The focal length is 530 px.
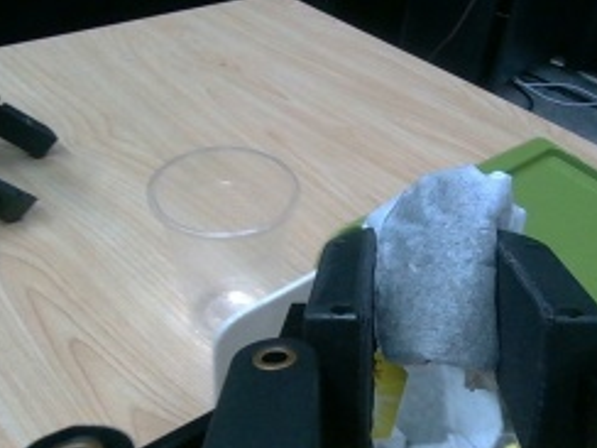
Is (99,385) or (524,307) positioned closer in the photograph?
(524,307)

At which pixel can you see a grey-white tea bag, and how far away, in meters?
[444, 263], 0.095 meters

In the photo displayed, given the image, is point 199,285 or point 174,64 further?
point 174,64

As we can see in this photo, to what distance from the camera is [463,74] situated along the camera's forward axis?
1.658 metres

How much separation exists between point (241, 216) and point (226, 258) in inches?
2.82

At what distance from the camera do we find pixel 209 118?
0.495 meters

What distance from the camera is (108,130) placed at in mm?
472

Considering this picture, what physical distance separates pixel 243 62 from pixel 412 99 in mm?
183

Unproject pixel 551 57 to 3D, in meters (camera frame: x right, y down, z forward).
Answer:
(1.005, -0.665, 2.019)

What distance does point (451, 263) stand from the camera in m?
0.094

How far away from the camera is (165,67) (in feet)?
1.859

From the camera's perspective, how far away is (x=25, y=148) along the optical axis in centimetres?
42.9

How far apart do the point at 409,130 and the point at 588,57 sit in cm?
185.6

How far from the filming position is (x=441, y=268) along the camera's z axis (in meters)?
0.094

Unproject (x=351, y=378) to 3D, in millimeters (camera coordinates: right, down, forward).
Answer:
(8, 22, 74)

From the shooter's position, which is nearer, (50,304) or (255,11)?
(50,304)

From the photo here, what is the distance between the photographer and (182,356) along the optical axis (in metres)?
0.301

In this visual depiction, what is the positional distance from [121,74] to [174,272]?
0.918ft
